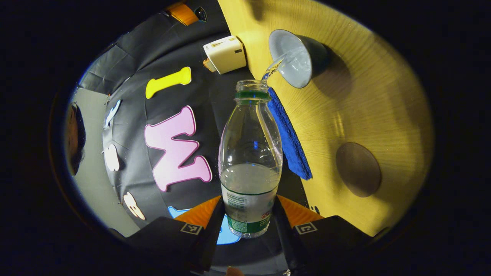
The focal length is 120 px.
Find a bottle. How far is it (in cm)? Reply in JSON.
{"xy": [249, 151], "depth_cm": 9.4}
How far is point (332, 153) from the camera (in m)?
0.20
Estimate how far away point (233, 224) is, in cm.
11.2
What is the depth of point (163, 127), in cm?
45.5
